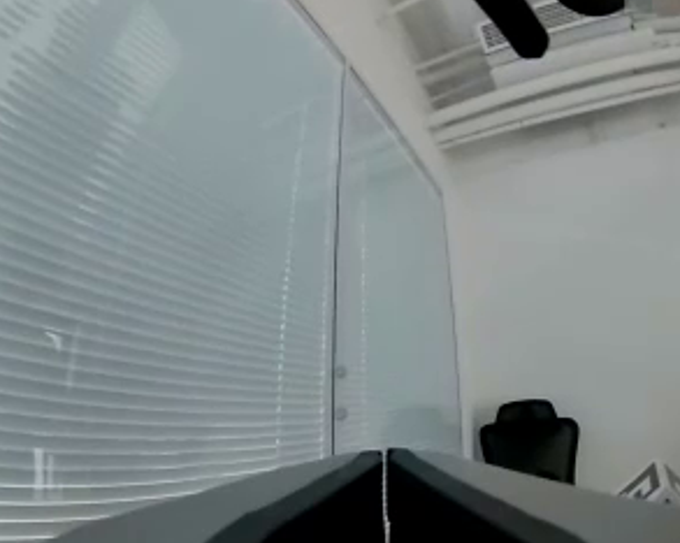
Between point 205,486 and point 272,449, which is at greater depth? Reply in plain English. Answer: The farther one is point 272,449.
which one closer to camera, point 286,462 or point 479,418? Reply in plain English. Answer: Point 286,462 is closer.
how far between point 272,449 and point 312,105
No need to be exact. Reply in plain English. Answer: It's about 965mm.
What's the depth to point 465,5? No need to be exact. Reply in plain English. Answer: Close to 1847mm.
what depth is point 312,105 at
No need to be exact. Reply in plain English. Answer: About 1051mm from the camera.
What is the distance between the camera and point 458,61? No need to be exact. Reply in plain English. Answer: 2054mm, roughly.
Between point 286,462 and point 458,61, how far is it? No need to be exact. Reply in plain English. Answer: Roughly 2434mm in a straight line.
